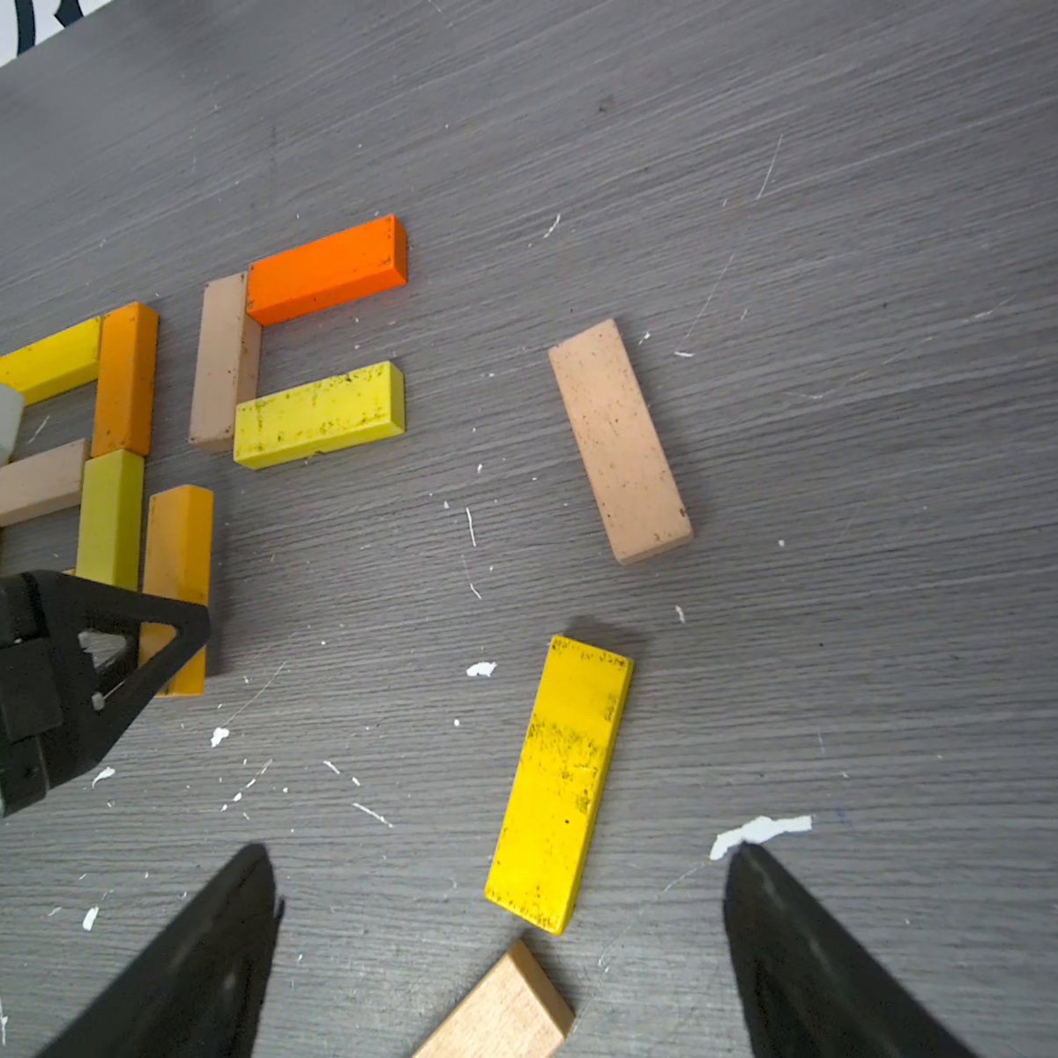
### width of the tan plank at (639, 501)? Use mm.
29 millimeters

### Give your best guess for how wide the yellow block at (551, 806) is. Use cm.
3.1 centimeters

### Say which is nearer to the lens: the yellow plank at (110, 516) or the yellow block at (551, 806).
The yellow block

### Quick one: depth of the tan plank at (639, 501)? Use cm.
22.0 centimeters

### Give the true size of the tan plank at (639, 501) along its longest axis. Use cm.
9.0 centimeters

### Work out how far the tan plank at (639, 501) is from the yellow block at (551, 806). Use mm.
107 millimeters

